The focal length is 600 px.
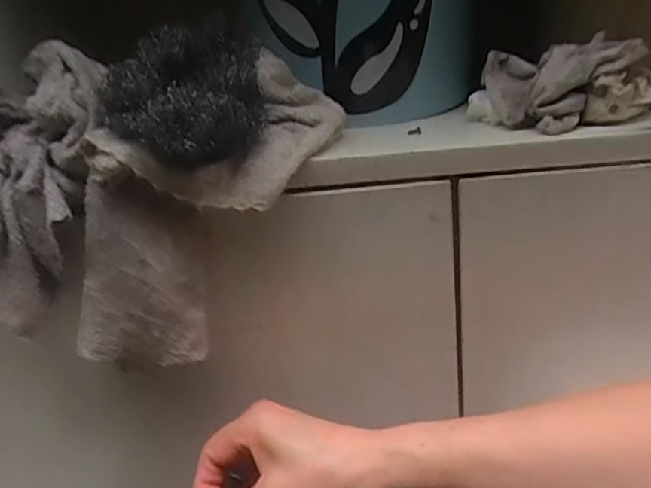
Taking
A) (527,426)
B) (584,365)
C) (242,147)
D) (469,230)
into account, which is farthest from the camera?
(584,365)

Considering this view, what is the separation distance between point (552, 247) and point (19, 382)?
453 millimetres

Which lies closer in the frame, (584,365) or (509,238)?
(509,238)

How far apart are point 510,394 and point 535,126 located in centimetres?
22.8

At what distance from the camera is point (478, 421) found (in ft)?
1.166

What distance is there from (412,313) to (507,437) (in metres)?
0.122

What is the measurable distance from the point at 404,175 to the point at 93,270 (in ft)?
0.716

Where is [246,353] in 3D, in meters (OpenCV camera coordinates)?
(-0.061, 0.085, 0.466)

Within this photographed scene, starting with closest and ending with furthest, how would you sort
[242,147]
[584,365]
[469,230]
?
[242,147] < [469,230] < [584,365]

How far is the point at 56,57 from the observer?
40.2 centimetres

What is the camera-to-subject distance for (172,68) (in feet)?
1.218

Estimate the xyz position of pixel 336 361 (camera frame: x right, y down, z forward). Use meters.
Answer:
(0.008, 0.091, 0.465)

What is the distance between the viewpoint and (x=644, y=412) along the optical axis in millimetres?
333

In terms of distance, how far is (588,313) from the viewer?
1.514 ft

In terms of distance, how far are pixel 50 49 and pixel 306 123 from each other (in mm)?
179

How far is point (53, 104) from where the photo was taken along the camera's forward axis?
1.267 ft

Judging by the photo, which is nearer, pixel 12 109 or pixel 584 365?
pixel 12 109

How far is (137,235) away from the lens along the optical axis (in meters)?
0.400

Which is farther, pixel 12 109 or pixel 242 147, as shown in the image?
pixel 12 109

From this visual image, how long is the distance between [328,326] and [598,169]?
0.217 metres

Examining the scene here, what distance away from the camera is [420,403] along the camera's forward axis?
46.5cm

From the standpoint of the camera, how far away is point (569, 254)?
0.433 meters

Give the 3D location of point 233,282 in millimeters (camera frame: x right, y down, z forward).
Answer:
(-68, 29, 444)
